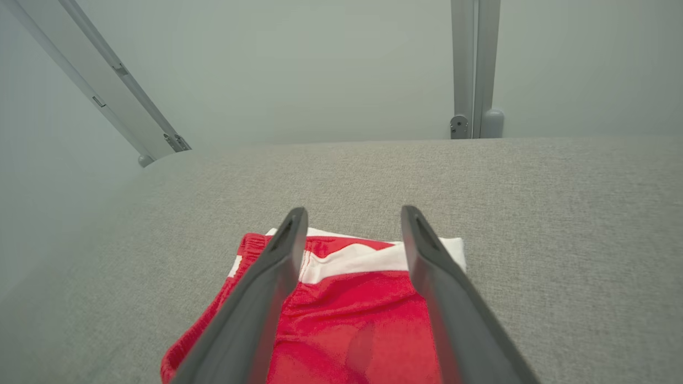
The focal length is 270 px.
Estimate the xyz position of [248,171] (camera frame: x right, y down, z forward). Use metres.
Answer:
(-0.138, -0.030, 0.407)

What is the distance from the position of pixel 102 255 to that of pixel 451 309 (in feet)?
1.513

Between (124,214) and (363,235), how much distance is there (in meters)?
0.407

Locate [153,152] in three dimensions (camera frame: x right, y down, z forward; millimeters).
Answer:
(-703, -146, 1012)

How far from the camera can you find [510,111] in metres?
0.542

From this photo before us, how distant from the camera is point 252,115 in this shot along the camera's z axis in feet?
2.707

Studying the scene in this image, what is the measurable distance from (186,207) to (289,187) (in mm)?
157

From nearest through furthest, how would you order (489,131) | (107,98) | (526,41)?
(526,41)
(489,131)
(107,98)

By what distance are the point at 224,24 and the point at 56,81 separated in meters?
0.539

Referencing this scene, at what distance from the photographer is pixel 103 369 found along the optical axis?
236mm

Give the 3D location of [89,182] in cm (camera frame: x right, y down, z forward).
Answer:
(-76.9, -2.9, 81.2)

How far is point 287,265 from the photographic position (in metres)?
0.085

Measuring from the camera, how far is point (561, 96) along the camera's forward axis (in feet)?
1.593

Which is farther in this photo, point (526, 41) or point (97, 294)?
point (526, 41)

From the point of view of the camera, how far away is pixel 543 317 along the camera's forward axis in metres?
0.166

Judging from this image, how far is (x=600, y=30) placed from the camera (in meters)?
0.398

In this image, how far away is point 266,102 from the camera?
30.07 inches

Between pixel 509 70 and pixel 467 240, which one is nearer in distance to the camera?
pixel 467 240

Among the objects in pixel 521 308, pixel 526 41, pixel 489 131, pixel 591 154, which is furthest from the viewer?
pixel 489 131

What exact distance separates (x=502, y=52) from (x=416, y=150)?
0.306 m

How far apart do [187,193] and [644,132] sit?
796mm

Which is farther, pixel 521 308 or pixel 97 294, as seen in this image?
pixel 97 294

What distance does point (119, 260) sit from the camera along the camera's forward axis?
0.339 meters
